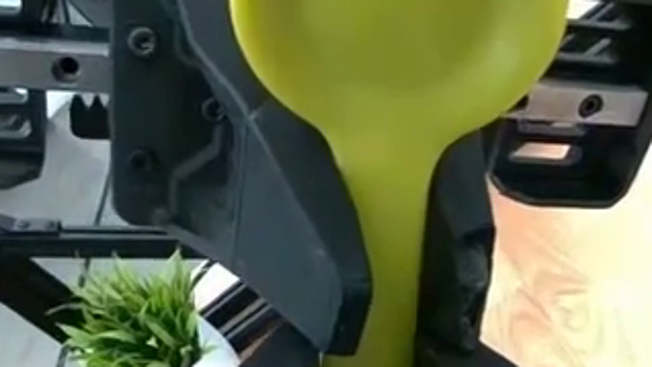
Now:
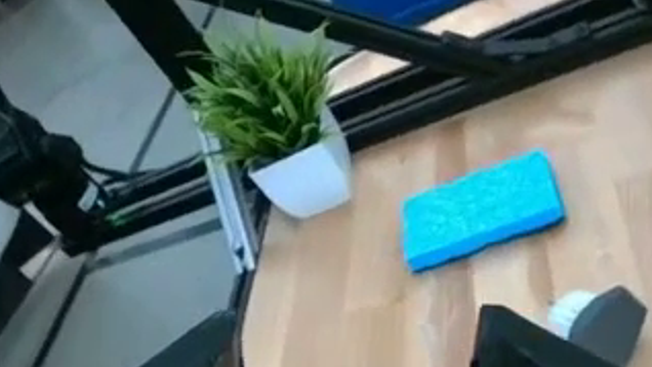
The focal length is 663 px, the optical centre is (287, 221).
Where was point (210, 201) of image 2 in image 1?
out of view
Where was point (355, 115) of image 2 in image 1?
[230, 320]
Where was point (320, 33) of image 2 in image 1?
[177, 257]
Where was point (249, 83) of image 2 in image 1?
[120, 322]
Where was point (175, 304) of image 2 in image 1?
out of view
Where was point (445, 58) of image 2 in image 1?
hidden
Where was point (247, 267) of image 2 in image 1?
out of view
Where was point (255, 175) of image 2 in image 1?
out of view
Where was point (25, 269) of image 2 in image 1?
out of view
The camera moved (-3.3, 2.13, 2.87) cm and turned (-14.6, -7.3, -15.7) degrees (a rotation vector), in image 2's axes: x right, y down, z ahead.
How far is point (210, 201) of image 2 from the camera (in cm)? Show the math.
In image 1: out of view, so can't triangulate
Depth by eye ≈ 66.3 cm
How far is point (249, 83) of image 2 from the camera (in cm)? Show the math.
In image 1: (120, 322)
Lens distortion: small
Without the rotation = (120, 322) rotated by (14.6, 7.3, 15.7) degrees = (209, 117)
Parallax in x = 209 - 249 = -40 px
Pixels from centre = 209 - 287 = -78 px
Depth = (focal length × move right - pixels from centre × move ahead) / parallax = (663 × (-3.3) - (-78) × 2.87) / (-40) = (-2187.9 - (-223.86)) / (-40) = -1964.04 / (-40) = 49.1 cm
